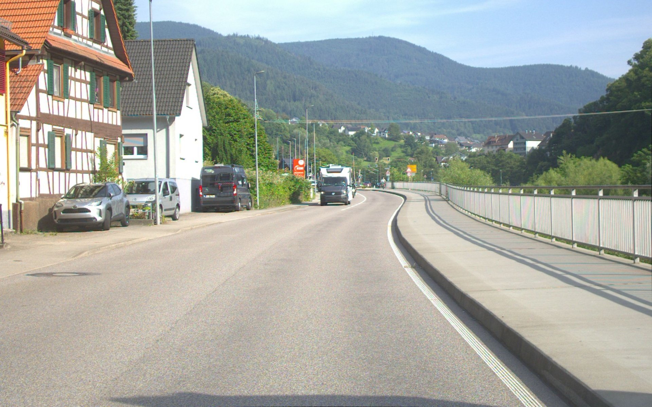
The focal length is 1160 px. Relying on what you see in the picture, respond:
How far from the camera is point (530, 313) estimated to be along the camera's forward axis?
1225cm

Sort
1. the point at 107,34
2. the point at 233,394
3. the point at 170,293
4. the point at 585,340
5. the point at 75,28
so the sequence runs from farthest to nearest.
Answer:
the point at 107,34, the point at 75,28, the point at 170,293, the point at 585,340, the point at 233,394

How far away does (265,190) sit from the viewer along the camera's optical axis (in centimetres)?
6909

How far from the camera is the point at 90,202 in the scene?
37.0 m

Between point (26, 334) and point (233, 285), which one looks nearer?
point (26, 334)

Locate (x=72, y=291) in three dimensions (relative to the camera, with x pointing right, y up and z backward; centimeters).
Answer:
(-366, -134, -1697)

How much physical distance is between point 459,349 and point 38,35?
30215 mm

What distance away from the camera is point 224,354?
10713 millimetres

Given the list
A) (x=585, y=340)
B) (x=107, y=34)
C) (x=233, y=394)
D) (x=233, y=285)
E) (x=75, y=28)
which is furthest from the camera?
(x=107, y=34)

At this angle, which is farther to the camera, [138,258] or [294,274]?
[138,258]

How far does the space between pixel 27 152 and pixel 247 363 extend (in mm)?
27970

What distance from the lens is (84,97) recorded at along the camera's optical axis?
4146cm

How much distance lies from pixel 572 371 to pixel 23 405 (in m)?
3.97

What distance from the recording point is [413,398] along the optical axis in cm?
853

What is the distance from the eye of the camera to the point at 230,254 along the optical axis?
85.1ft

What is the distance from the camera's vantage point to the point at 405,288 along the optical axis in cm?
1759

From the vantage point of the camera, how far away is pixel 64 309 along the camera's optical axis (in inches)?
569

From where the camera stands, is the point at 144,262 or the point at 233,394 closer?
the point at 233,394

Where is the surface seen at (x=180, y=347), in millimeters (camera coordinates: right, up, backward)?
(-1382, -1413, -11184)

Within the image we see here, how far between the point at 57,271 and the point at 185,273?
2.39 metres

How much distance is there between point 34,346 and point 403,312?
490 centimetres

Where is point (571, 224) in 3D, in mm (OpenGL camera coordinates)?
(5085, -512, -23885)

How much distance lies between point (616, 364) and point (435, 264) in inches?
488
